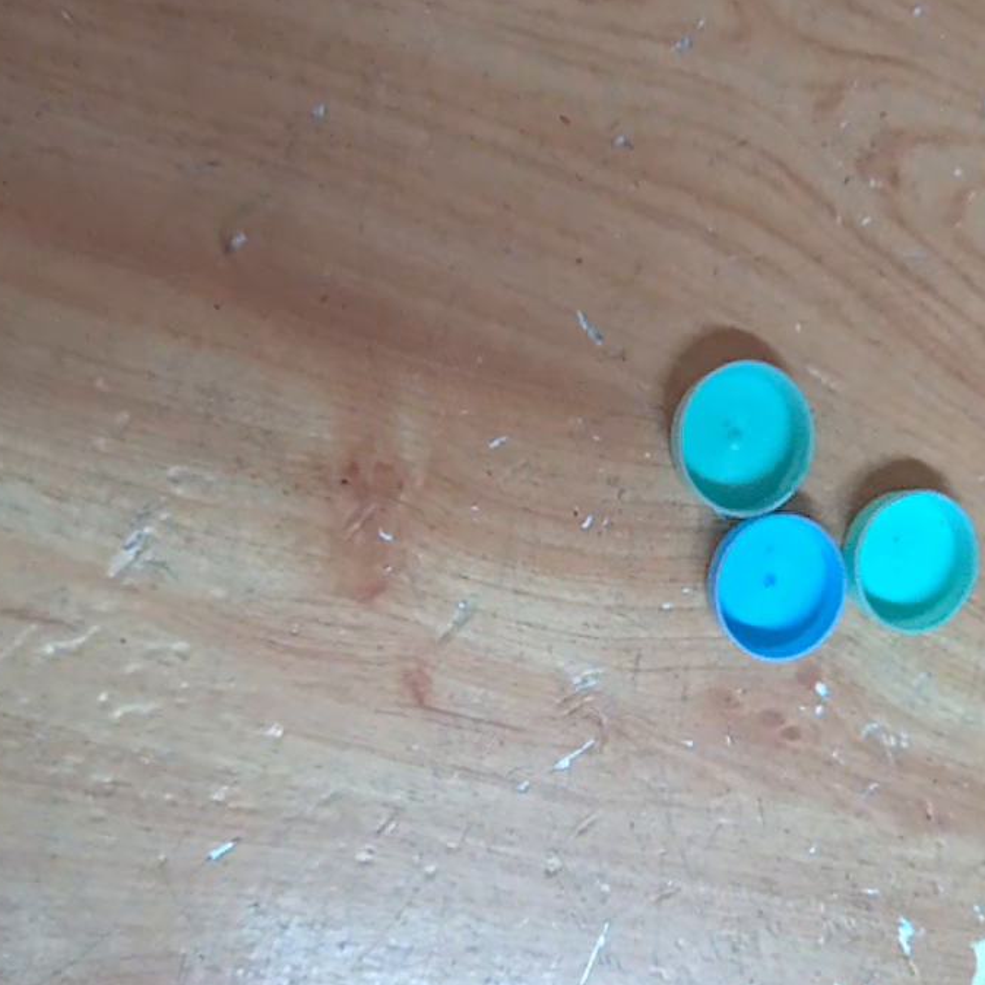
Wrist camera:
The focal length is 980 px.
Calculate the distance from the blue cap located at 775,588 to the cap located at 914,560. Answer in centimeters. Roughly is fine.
Close to 3 centimeters.
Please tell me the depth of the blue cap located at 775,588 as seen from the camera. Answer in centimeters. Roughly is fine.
About 19 centimeters.
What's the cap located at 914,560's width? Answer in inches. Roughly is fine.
I'd put it at 1 inch.
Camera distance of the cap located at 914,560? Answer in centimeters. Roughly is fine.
It's 20 centimeters away.
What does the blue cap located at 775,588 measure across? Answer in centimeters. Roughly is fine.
About 3 centimeters, judging by the image.
